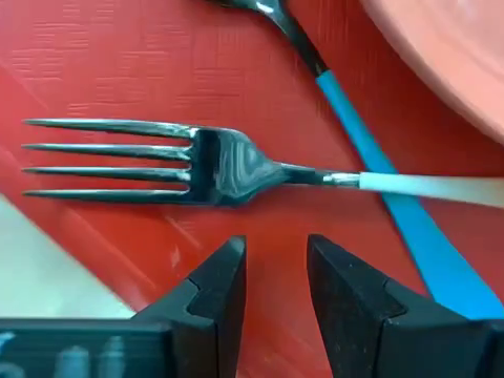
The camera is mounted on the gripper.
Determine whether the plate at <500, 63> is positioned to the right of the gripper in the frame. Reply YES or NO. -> YES
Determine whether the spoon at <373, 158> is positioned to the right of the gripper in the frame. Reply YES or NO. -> YES
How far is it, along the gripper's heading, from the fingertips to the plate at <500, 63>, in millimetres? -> 26 mm
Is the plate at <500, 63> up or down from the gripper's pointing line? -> up
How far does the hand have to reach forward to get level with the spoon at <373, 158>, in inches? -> 0.7 in
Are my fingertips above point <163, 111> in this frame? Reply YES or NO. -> NO
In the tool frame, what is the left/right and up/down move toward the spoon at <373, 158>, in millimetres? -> right by 33 mm, then up by 26 mm
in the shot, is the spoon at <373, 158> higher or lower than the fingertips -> higher
